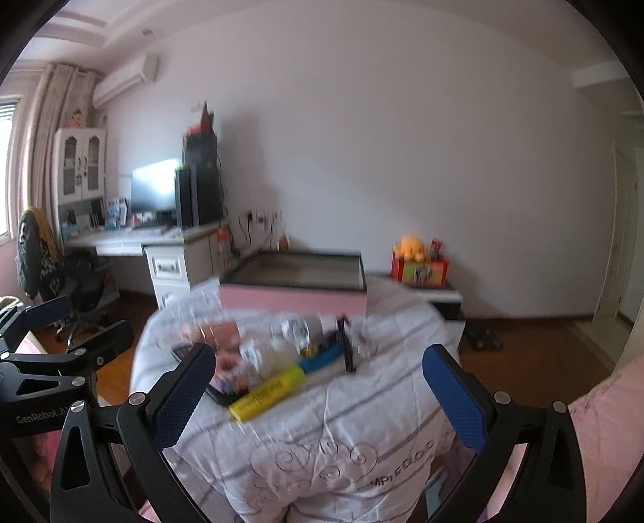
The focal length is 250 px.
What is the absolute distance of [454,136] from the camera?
4.052 feet

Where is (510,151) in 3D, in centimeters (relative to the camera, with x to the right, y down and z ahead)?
(136.9, -87.9, 118.8)

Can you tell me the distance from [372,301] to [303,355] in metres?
0.232

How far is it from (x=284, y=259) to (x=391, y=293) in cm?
29.2

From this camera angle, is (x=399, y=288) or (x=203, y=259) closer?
(x=399, y=288)

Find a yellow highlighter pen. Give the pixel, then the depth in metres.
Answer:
[267,392], 0.250 metres

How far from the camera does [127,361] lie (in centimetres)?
115.2

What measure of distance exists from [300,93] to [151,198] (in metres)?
1.245

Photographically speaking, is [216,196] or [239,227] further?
[239,227]

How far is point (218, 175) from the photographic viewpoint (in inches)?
55.69

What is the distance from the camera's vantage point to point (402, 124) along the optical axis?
1.264 m

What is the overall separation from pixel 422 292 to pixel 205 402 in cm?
125.9

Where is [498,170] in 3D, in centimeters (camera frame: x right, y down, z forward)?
(124.8, -72.3, 125.2)

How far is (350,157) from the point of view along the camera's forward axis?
4.511 feet

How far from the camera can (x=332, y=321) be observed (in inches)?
16.76

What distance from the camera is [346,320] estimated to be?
0.347 meters

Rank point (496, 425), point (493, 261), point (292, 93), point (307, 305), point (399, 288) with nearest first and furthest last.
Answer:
1. point (496, 425)
2. point (307, 305)
3. point (399, 288)
4. point (292, 93)
5. point (493, 261)

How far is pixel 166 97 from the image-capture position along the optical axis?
131.2 cm
